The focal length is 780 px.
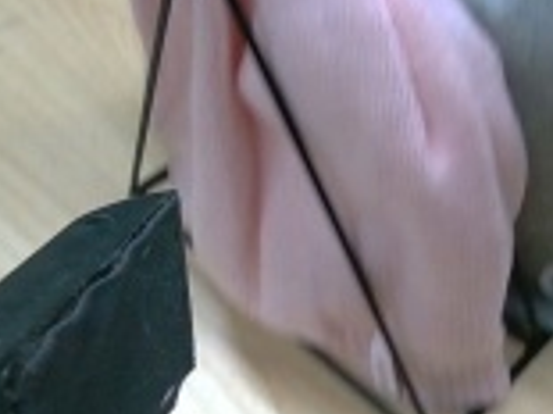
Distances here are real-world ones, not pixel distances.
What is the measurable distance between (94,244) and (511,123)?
16.0cm

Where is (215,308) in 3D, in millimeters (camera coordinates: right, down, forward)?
(-23, 42, 338)

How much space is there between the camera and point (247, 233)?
27.0cm

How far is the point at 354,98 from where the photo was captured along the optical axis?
0.20 metres

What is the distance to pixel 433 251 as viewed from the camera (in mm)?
212

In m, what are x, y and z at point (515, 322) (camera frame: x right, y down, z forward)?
(0.099, 0.048, 0.312)

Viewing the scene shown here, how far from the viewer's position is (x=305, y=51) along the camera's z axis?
20.1 cm

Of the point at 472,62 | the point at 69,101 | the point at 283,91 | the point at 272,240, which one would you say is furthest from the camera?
the point at 69,101

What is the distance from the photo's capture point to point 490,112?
203 millimetres

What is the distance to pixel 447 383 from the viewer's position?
275mm

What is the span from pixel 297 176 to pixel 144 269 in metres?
0.15

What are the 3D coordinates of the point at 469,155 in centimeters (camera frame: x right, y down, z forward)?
(5.0, -1.3, 19.5)

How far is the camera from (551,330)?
30.5 cm

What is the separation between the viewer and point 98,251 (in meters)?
0.08

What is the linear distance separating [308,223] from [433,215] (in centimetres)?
5.5

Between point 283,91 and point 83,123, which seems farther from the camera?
point 83,123

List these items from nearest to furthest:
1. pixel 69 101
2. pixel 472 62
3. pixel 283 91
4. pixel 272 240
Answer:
pixel 472 62, pixel 283 91, pixel 272 240, pixel 69 101

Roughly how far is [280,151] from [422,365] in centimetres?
8.9

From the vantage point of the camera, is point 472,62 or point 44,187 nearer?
point 472,62

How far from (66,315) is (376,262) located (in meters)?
0.17

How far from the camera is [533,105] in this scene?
8.84 inches

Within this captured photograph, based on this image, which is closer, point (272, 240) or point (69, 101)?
point (272, 240)

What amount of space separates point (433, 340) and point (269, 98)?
9.3 cm
